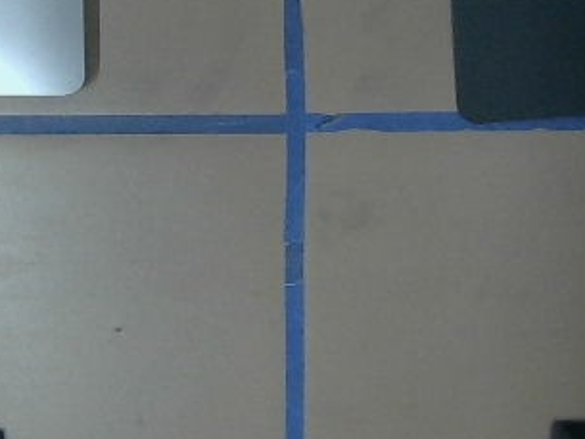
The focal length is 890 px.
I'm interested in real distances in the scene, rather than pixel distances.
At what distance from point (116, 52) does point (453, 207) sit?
191mm

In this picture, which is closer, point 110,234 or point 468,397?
point 110,234

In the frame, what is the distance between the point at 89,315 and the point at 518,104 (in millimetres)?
247

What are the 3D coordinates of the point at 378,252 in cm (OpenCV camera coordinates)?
(4.4, 1.6, 47.4)

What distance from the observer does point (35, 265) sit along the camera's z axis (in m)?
0.465

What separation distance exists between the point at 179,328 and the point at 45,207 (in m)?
0.095

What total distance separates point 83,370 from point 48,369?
0.019m

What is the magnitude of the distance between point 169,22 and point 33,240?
5.33 inches

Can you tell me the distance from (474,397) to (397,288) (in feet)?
0.237

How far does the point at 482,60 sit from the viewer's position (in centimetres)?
45.2

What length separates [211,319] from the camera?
477 millimetres

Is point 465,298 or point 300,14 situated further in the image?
point 465,298

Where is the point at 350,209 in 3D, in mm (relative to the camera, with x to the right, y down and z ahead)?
(29, -5, 468)

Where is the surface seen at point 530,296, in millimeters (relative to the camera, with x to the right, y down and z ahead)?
(123, 39, 484)

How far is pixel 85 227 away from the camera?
0.462m

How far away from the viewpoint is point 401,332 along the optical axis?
1.589 feet

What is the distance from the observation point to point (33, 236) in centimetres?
46.2

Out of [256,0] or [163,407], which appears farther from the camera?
[163,407]

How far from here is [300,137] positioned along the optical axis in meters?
0.458

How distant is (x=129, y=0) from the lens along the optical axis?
43.7 centimetres

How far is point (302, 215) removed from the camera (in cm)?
46.7
